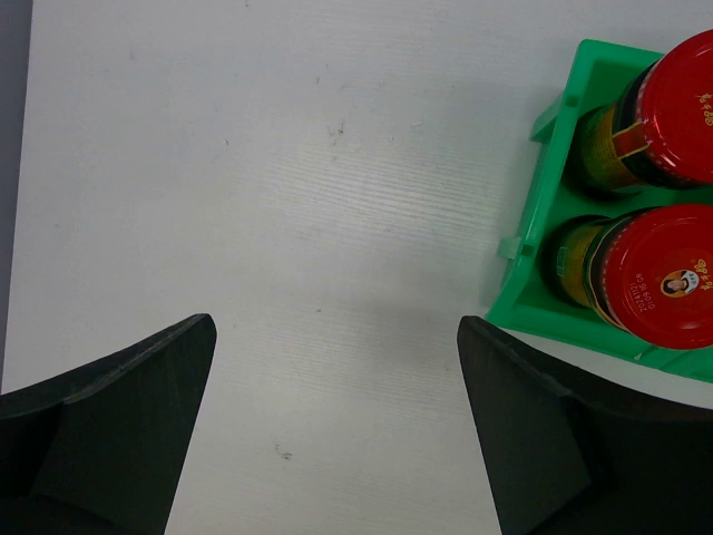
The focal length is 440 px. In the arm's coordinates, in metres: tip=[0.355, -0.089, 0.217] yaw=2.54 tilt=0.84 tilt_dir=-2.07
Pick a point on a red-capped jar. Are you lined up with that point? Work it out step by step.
Red-capped jar: pixel (640, 266)
Spot straight below the gripper: (373, 282)
Offset right in the picture ≈ 0.128 m
Offset up in the picture ≈ 0.019 m
Picture right, in the arm's axes = (cos(yaw), sin(yaw)) = (cos(2.54), sin(2.54)) = (-0.824, 0.566)
Picture up, in the arm's axes = (-sin(yaw), cos(yaw)) = (-0.566, -0.824)
Move = offset right × picture right + offset up × picture up = 0.128 × (-0.824, 0.566) + 0.019 × (-0.566, -0.824) = (-0.116, 0.057) m
Target = tip + move = (0.355, -0.089) + (-0.116, 0.057) = (0.239, -0.032) m
Distance to move = √((-0.116)² + 0.057²) = 0.129 m
Lined up (within 0.02 m)? 0.129 ≥ 0.02, so no
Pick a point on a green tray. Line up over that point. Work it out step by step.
Green tray: pixel (605, 67)
Spot straight below the gripper: (373, 282)
Offset right in the picture ≈ 0.137 m
Offset up in the picture ≈ 0.132 m
Picture right, in the arm's axes = (cos(yaw), sin(yaw)) = (cos(2.54), sin(2.54)) = (-0.824, 0.566)
Picture up, in the arm's axes = (-sin(yaw), cos(yaw)) = (-0.566, -0.824)
Move = offset right × picture right + offset up × picture up = 0.137 × (-0.824, 0.566) + 0.132 × (-0.566, -0.824) = (-0.188, -0.031) m
Target = tip + move = (0.355, -0.089) + (-0.188, -0.031) = (0.167, -0.120) m
Distance to move = √((-0.188)² + (-0.031)²) = 0.191 m
Lined up before moving (within 0.02 m)? 0.191 ≥ 0.02, so no
